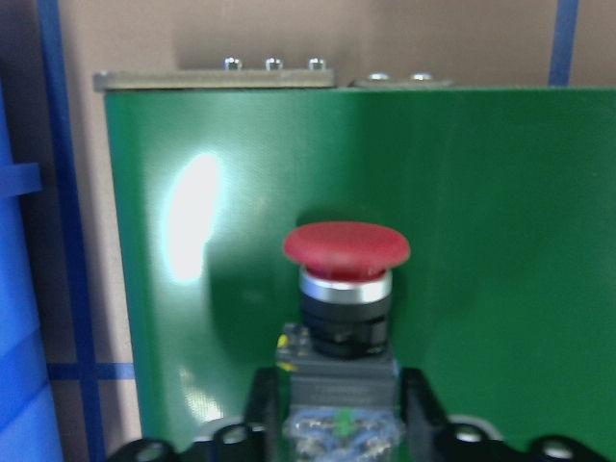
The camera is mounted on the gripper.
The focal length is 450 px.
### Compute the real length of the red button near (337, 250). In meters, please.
Roughly 0.043 m.

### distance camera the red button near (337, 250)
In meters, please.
0.144 m from the camera.

